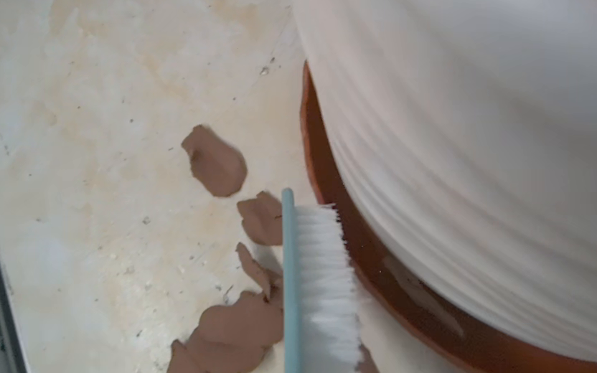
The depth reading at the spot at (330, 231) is 11.9 centimeters.
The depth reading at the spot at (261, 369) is 20.4 centimeters.
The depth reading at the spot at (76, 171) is 24.3 centimeters.
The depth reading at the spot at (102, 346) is 21.8 centimeters.
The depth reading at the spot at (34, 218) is 24.0 centimeters.
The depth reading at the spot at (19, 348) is 22.8 centimeters.
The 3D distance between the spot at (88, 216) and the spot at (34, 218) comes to 3.1 centimeters.
